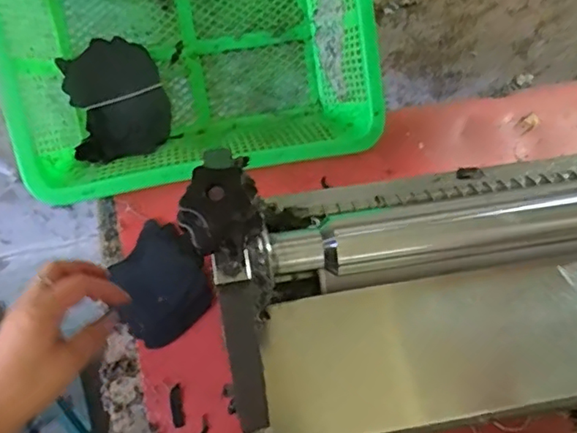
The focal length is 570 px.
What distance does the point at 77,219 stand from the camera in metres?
1.242

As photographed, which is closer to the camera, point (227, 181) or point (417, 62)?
point (227, 181)

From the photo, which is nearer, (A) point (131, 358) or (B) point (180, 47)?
(A) point (131, 358)

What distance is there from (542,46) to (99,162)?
774mm

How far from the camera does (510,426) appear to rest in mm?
554

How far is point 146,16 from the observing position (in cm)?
68.5

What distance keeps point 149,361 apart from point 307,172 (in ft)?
0.862

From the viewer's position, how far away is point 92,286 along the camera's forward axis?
43.5cm

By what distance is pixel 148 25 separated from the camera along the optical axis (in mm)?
687

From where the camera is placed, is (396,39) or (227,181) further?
(396,39)

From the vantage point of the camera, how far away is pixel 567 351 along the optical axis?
40.7cm

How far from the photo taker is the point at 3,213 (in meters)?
1.151

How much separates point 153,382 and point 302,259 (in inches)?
10.58

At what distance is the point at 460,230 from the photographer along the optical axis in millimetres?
399

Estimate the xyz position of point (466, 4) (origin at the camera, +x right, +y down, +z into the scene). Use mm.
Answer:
(266, -318, 850)

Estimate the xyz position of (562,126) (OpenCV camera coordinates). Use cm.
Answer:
(31.6, -10.4, 65.5)

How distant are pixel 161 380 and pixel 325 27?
43.8 centimetres

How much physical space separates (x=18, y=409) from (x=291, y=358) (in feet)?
0.623

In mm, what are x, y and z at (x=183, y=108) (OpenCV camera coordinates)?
(-132, -135, 711)

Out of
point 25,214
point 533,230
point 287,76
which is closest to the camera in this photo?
point 533,230

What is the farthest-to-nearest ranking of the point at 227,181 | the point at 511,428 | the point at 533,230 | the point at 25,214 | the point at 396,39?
the point at 25,214 → the point at 396,39 → the point at 511,428 → the point at 533,230 → the point at 227,181

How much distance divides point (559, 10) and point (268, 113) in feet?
1.733

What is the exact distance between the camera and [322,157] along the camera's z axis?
2.098 feet
